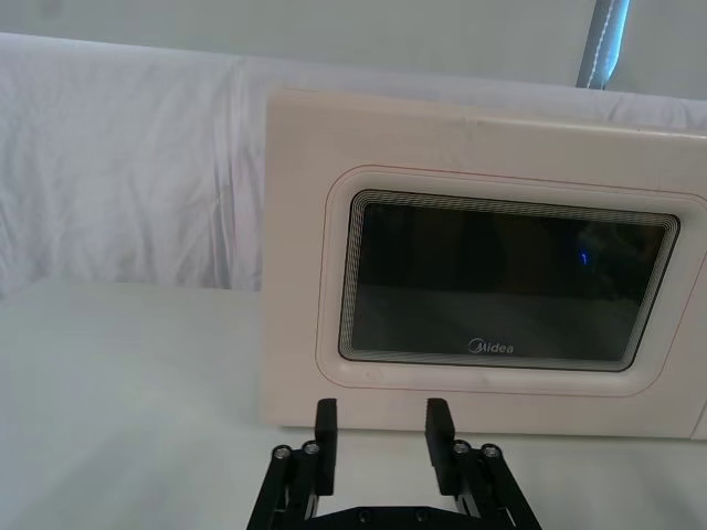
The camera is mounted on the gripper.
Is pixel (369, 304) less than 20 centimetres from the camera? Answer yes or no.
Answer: No.
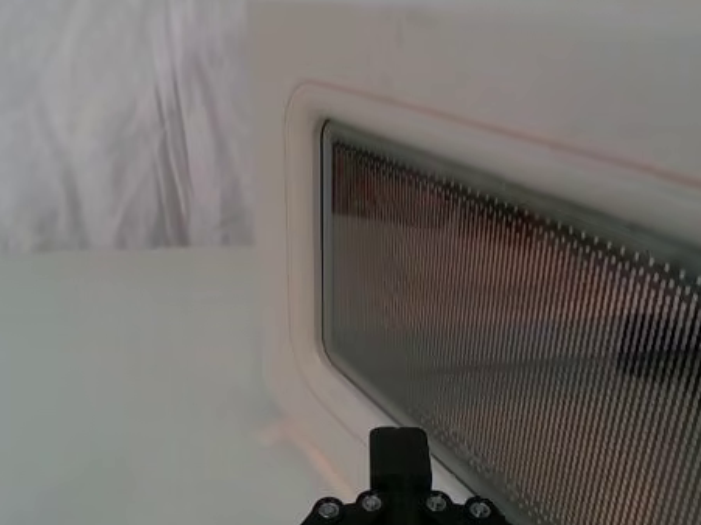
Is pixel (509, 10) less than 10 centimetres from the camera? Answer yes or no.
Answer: No.
